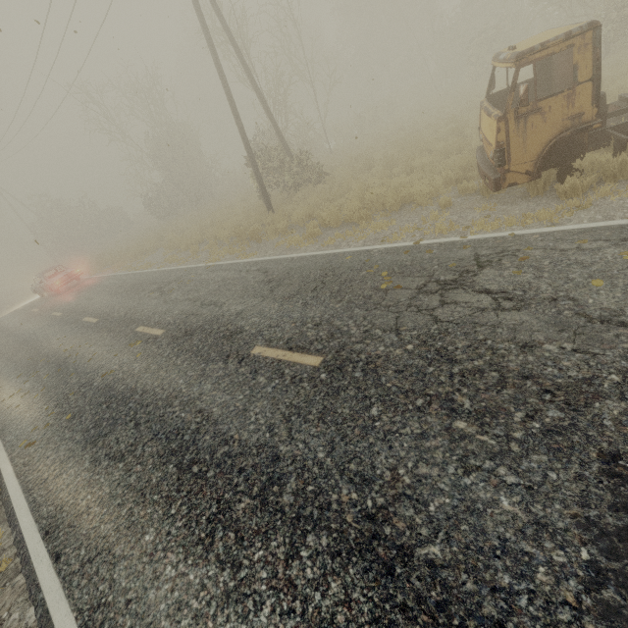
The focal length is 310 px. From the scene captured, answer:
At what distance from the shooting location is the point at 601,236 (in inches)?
175

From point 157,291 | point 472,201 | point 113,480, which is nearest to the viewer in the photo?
point 113,480

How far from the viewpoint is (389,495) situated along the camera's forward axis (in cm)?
275

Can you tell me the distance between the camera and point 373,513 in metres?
2.69

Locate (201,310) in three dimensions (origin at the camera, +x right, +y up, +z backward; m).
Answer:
(-2.83, 0.09, -7.91)

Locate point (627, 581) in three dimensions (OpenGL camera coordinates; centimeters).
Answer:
(186, -158, -186)

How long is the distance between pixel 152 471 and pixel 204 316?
13.0 feet

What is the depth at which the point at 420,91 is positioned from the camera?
27.3m

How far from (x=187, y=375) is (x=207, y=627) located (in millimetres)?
3710

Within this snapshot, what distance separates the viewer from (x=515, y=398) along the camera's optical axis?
9.77 feet

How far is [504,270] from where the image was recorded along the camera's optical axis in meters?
4.63

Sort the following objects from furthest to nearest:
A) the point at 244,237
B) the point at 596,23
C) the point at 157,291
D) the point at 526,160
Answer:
the point at 244,237
the point at 157,291
the point at 526,160
the point at 596,23

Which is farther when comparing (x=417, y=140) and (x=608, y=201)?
(x=417, y=140)

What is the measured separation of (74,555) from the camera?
3.65m

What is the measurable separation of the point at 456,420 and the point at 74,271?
23.0 m

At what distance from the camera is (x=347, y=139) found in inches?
1014

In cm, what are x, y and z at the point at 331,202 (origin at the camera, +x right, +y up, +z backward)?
(64, 416, -1174)

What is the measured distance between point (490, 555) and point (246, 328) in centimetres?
497

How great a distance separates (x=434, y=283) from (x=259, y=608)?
4.49 meters

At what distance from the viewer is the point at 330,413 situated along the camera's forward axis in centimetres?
371

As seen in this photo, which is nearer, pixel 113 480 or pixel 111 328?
pixel 113 480

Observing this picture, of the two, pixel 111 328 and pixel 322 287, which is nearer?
pixel 322 287
